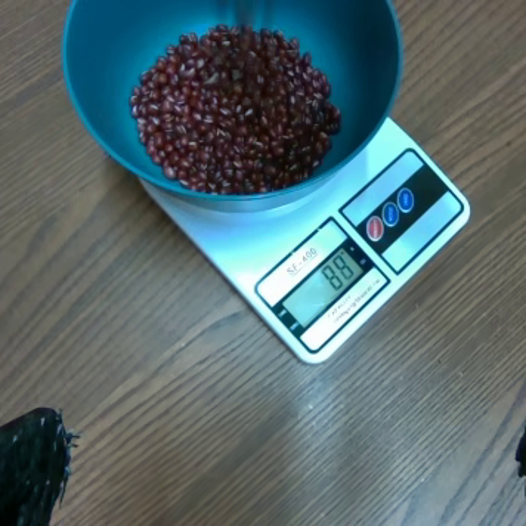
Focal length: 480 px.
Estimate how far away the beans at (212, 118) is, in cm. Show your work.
True size: about 11.9 cm
Opposite edges: (142, 142), (327, 80)
Size in the image = sqrt((327 - 142)^2 + (142 - 80)^2) = 195 px
Depth = focal length * true size / size in the image = 480 * 11.9 / 195 = 29.3 cm
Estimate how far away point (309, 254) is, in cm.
29.7
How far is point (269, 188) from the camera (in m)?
0.278
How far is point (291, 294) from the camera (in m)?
0.292
